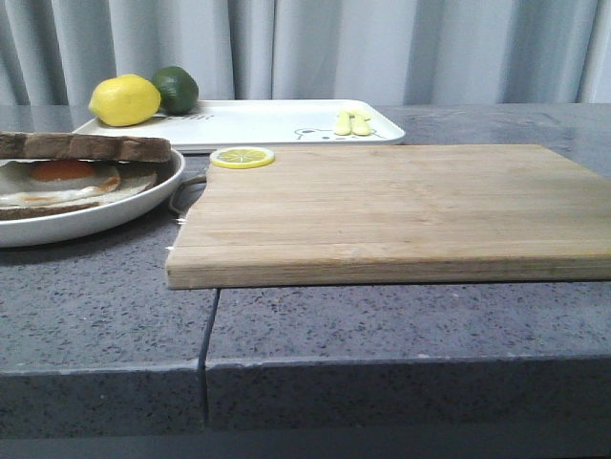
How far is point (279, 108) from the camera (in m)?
0.74
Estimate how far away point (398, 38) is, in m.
0.77
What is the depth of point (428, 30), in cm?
81.5
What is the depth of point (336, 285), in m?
0.26
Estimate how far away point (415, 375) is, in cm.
21.1
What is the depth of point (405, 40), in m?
0.77
